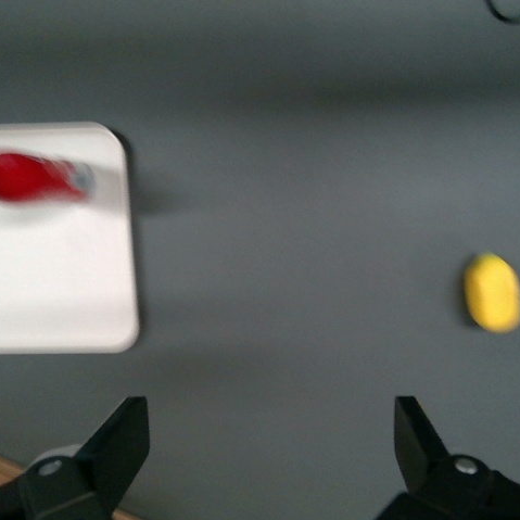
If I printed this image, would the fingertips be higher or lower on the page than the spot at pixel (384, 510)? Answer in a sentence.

In the image, the fingertips appear higher than the spot at pixel (384, 510).

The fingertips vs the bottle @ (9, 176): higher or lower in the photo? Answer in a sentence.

In the photo, the fingertips appear lower than the bottle @ (9, 176).

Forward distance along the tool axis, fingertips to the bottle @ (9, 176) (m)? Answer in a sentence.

Along the tool axis, the bottle @ (9, 176) sits beyond the tool tip by 0.232 m.

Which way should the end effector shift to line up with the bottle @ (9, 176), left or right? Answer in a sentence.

The side of the gripper that the bottle @ (9, 176) is on is the left.

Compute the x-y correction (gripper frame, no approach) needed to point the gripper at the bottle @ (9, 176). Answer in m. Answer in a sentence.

The alignment correction needed for the bottle @ (9, 176) in the tool frame is 0.247 m to the left and 0.101 m up.

